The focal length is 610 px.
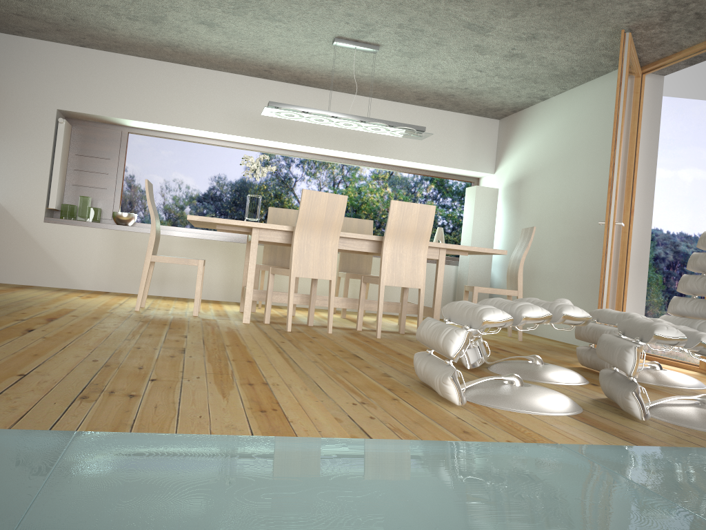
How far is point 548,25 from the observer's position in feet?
15.1

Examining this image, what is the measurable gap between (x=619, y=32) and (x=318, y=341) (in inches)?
126

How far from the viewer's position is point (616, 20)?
4391mm

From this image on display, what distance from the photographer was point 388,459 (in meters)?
1.61

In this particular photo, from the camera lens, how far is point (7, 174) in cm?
603

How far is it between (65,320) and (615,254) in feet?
12.8

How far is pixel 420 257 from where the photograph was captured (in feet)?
15.1

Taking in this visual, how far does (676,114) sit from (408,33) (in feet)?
52.3

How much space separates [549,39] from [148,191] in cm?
337

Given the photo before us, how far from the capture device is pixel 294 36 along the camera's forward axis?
17.5 ft

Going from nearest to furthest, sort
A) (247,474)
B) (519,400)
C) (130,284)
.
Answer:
(247,474) → (519,400) → (130,284)

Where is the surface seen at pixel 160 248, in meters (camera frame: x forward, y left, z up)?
(6.39, 2.01, -0.02)

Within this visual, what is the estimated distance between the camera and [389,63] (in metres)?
5.79

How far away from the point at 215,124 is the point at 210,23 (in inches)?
58.1

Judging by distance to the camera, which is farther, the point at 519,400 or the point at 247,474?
the point at 519,400

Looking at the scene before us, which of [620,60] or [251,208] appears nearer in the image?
[620,60]

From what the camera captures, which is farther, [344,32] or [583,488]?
[344,32]

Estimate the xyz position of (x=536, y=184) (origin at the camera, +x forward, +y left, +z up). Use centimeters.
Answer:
(643, -193, 65)

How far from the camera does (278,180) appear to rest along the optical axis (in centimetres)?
714

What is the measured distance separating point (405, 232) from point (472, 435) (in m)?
2.68

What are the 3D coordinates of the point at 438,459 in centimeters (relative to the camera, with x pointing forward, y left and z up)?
(165, -23, -58)

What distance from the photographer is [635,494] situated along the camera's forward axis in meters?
1.53

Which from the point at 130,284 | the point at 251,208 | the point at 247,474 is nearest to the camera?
the point at 247,474
